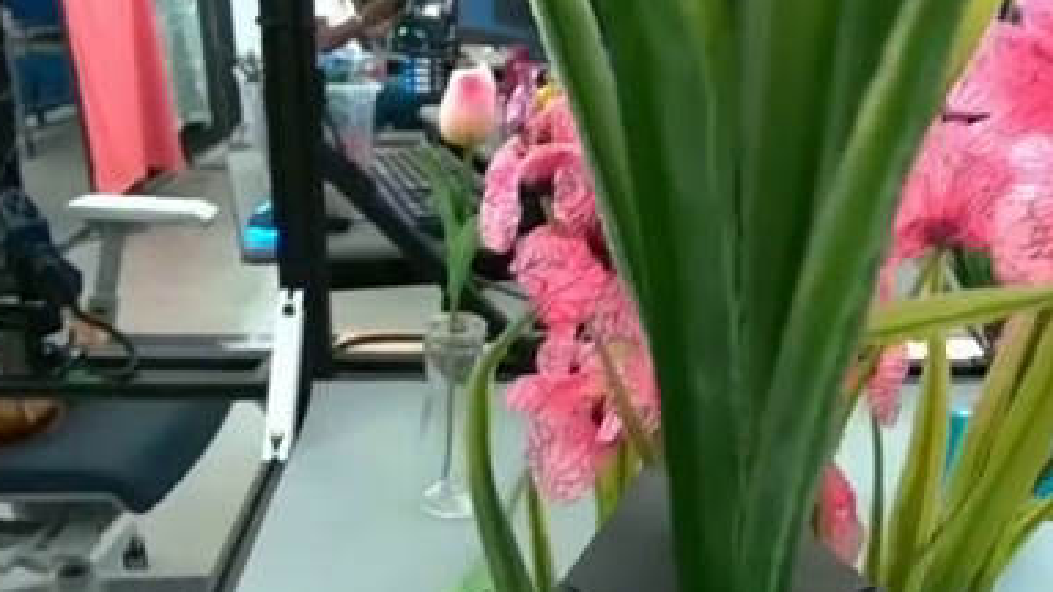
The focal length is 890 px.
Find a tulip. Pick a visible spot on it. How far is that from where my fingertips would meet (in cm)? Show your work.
Where the fingertips would meet: pixel (694, 513), depth ≈ 10.9 cm
Tulip: pixel (470, 100), depth ≈ 48.7 cm
Forward = object depth - fingertip depth = 48.7 - 10.9 = 37.8 cm
Right of the fingertips ≈ -8.6 cm
Down from the fingertips ≈ -16.2 cm
Total distance = sqrt(forward^2 + right^2 + down^2) = sqrt(37.8^2 + (-8.6)^2 + (-16.2)^2) = 42.0 cm
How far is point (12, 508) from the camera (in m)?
1.435
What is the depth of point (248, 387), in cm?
82.5
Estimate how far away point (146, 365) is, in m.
0.854
